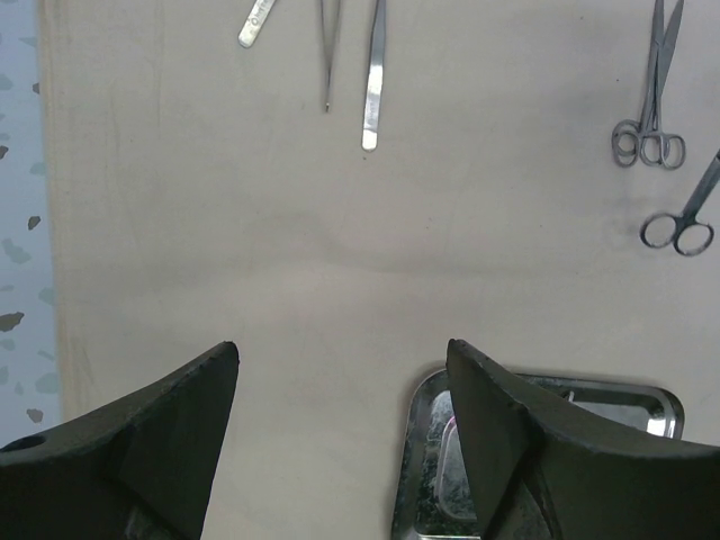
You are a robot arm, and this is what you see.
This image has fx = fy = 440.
Give me the range from the camera to pixel <365, 522>.
a) 13.3 inches b) 8.0 inches
Answer: a)
How far back from the lens is pixel <203, 173>?
a) 11.7 inches b) 18.7 inches
Answer: a)
How far are pixel <138, 375> and pixel <25, 106> from each other?
a) 7.4 inches b) 3.5 inches
Answer: a)
Estimate how far pixel <203, 173> lies from pixel <312, 20> in the physical scene.
a) 9.7 inches b) 5.1 inches c) 18.3 inches d) 2.7 inches
Answer: b)
I'm trying to figure out if pixel <138, 375> or pixel <570, 412> is closer to the camera. Which?
a) pixel <138, 375> b) pixel <570, 412>
Answer: b)
Pixel <570, 412> to pixel <365, 522>, how far?
a) 3.6 inches b) 12.0 inches c) 2.0 inches d) 6.6 inches
Answer: b)
Camera distance of pixel <25, 106>?
a) 10.8 inches b) 21.2 inches
Answer: a)
